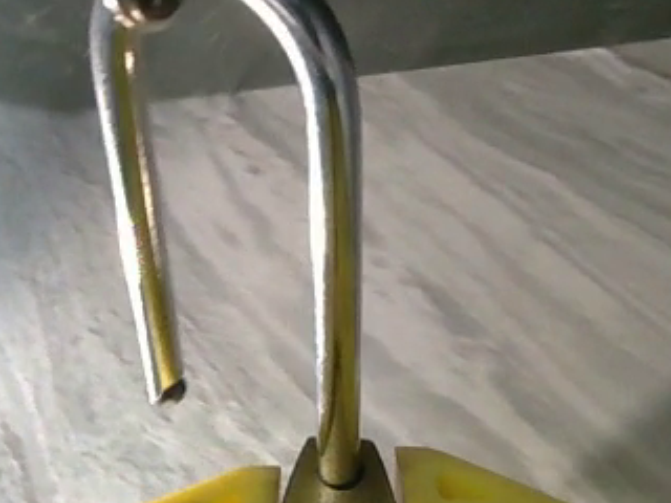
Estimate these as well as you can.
What's the depth to point (32, 130)? Report lengths in centimeters. 18.4
What's the depth to point (573, 116)? Report lengths in centimeters. 9.8
What's the depth to point (76, 149)? Report lengths in centimeters. 17.0
What's the depth to point (407, 76)? Report lengths in centimeters. 11.5
What's the depth to point (634, 453)? Report lengths in centimeters. 9.2
What's the depth to point (550, 135)? Report lengths in centimeters. 10.0
What's the camera's distance to point (193, 110)? Report lengths in centimeters. 14.6
